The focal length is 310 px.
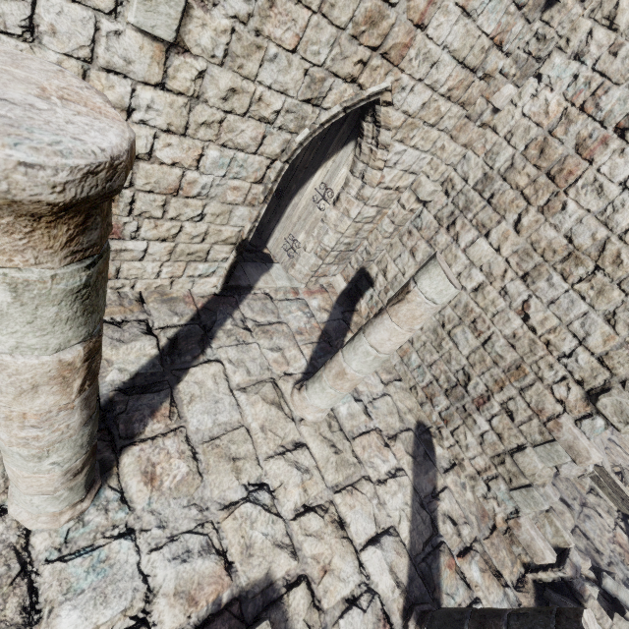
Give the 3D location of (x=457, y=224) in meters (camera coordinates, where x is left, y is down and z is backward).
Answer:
(-2.77, -1.74, -6.09)

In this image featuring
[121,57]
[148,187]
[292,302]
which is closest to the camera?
[121,57]

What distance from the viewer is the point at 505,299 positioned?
5.51m

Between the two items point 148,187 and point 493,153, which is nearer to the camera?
point 148,187

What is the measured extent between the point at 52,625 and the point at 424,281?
15.5 feet

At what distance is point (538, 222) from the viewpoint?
16.8 ft

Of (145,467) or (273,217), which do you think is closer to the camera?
(145,467)

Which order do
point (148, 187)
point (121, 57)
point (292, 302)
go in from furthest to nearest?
1. point (292, 302)
2. point (148, 187)
3. point (121, 57)

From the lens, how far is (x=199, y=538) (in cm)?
363

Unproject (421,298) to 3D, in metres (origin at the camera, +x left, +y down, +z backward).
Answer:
(-1.20, -0.18, -3.54)

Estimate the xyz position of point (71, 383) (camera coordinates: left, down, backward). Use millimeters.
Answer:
(1223, 348, -1581)

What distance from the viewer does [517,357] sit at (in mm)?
5461

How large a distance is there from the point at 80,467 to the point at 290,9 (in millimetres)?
4765

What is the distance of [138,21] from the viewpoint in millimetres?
2791

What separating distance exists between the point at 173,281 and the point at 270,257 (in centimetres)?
269

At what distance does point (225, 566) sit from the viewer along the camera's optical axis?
358 cm

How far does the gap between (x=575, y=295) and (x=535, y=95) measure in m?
3.30

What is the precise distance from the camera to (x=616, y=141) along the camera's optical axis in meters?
4.42

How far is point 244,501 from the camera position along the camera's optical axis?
13.4 feet

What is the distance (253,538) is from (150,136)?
16.2 feet

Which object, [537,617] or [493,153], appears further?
[493,153]

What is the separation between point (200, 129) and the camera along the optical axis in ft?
12.5

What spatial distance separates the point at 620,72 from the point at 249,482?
7.62 metres
